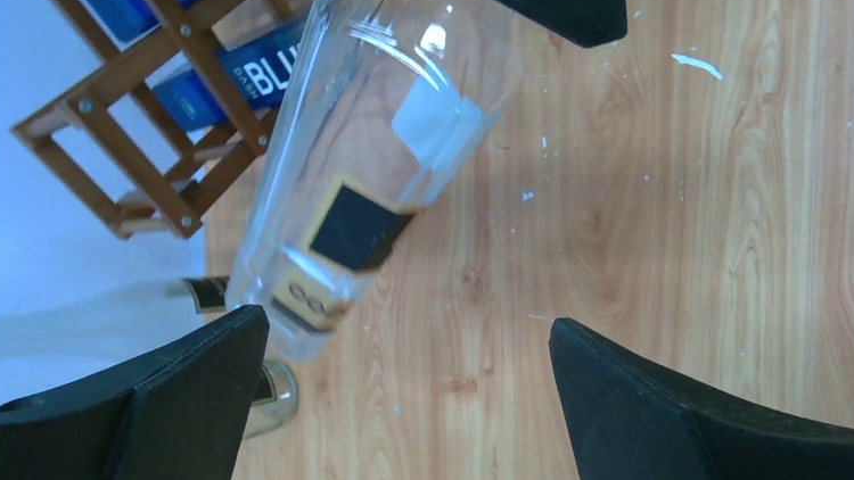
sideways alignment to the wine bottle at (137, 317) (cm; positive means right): -25.3
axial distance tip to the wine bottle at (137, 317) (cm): 16.2
